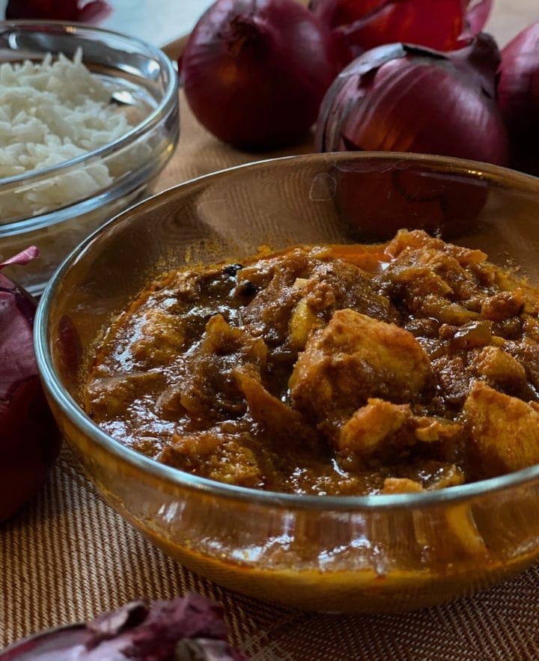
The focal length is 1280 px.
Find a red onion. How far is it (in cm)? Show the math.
Location: (418, 103)
Endpoints: (320, 108), (494, 100)
Size in pixels = √((494 − 320)² + (108 − 100)²) = 174 px
True size ≈ 7.1 cm
Distance = focal length × true size ÷ size in pixels = 1280 × 7.1 ÷ 174 = 52.2 cm
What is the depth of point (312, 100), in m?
0.59
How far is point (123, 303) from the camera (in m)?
0.45
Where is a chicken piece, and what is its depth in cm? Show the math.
Location: (356, 367)
Endpoints: (289, 384), (424, 351)
Size in pixels = √((424 − 289)² + (384 − 351)²) = 139 px
True size ≈ 4.1 cm
Distance = focal length × true size ÷ size in pixels = 1280 × 4.1 ÷ 139 = 37.8 cm
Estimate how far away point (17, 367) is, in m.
0.40
